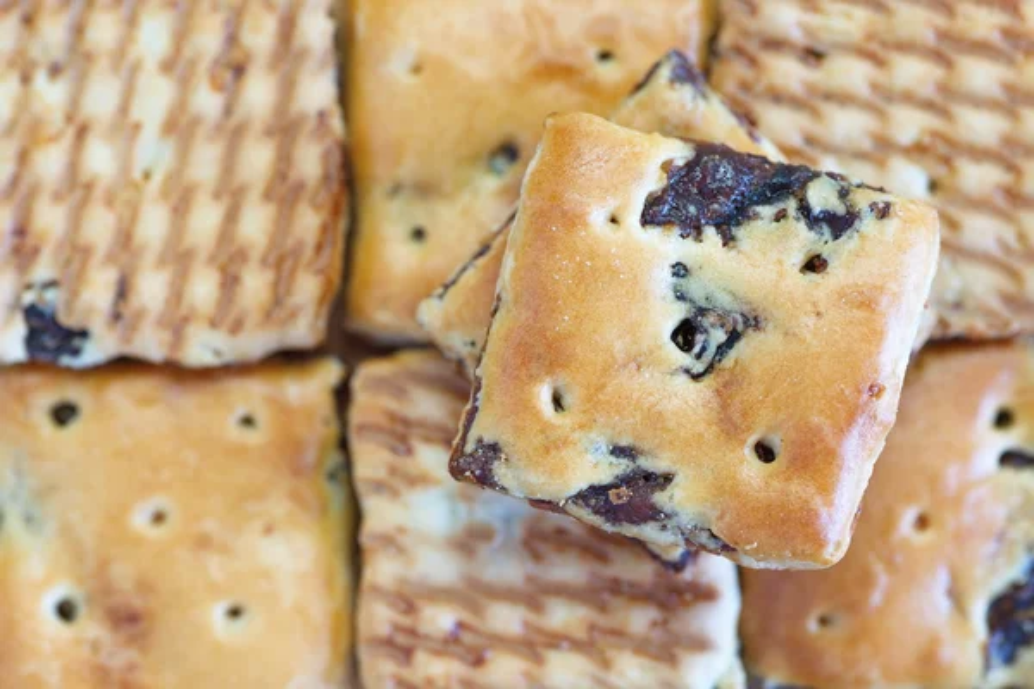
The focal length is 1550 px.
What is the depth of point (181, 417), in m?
0.220
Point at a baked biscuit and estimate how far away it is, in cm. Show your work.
Location: (697, 345)
Endpoints: (486, 345), (914, 338)
Size in pixels = √((914 - 486)² + (345 - 338)²) = 428 px
True size ≈ 4.9 cm
Distance from the camera = focal length · true size / size in pixels = 1550 · 4.9 / 428 = 17.7 cm
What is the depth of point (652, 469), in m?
0.178
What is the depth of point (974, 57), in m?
0.213
